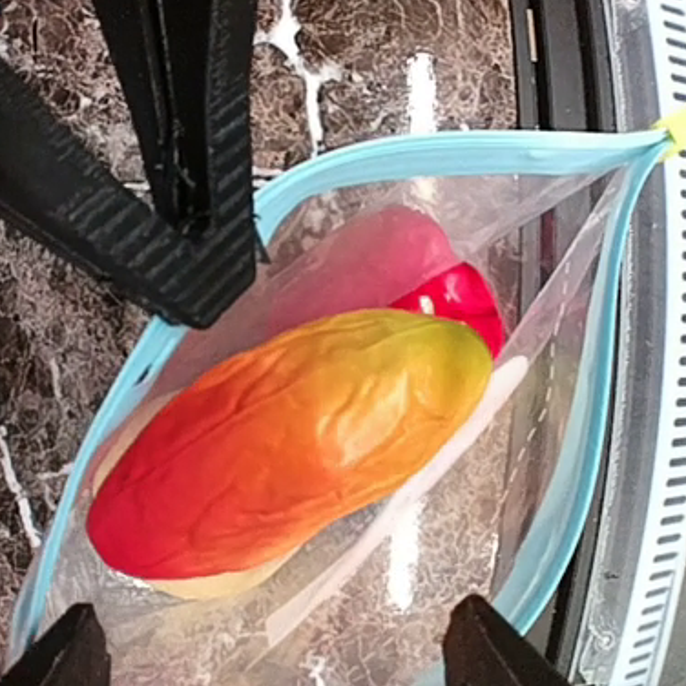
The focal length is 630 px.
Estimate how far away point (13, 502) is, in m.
0.257
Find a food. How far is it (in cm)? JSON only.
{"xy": [301, 431], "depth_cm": 13.4}
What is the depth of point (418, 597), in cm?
26.8
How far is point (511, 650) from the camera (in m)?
0.073
